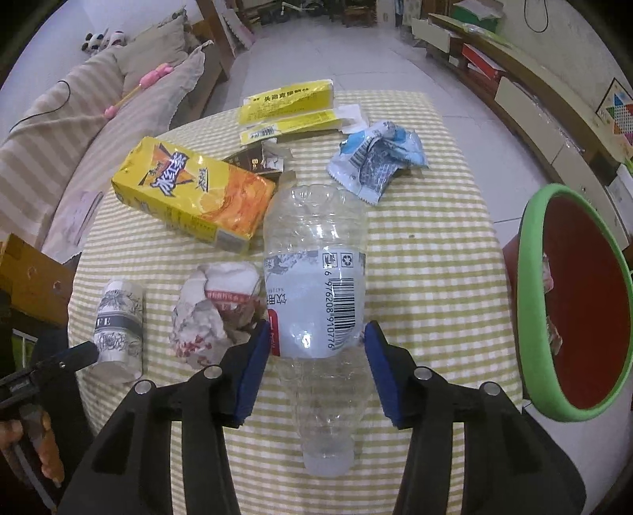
**Camera distance of the spot at (x=465, y=364), in meters? Roughly is fine.**
Roughly 0.14m from the viewpoint.

**distance camera the spot at (x=145, y=120)
(Unit: meters) Roughly is fine.**
0.54m, roughly.

**Please tell me the depth of the spot at (x=438, y=330) as seen from the camera. (Unit: meters) Roughly is fine.**
0.16m or so.

**Estimate depth: the spot at (x=392, y=109). (Unit: meters) Roughly is fine.**
About 0.25m.

